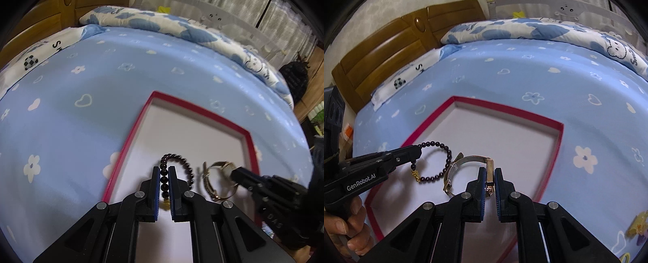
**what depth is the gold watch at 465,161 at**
16.0 centimeters

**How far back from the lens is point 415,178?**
15.5 centimeters

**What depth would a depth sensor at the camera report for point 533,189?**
12.9 centimeters

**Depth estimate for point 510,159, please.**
15.9 centimeters

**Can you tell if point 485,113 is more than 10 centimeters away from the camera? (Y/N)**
Y

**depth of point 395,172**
17.9 centimeters

